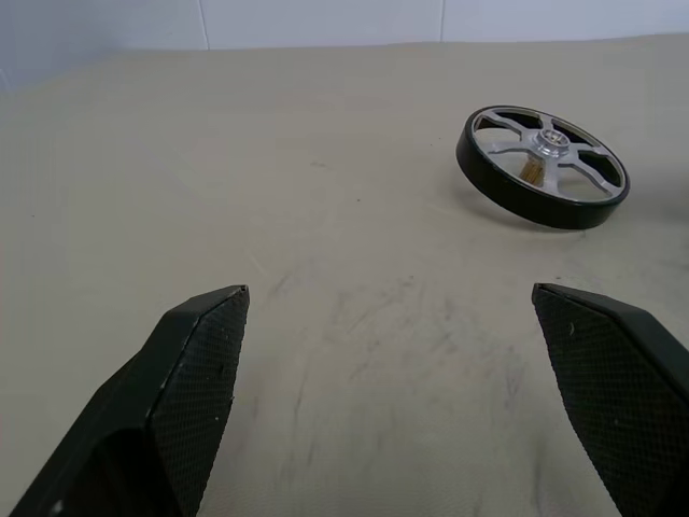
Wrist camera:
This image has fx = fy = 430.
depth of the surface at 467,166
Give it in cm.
~20.4 cm.

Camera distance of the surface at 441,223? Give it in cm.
~19.9 cm.

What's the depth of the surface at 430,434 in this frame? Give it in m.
~0.113 m.

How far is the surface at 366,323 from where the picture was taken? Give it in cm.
~14.7 cm.

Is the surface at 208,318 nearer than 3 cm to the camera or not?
No.

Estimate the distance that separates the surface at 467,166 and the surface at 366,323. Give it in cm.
~10.4 cm.

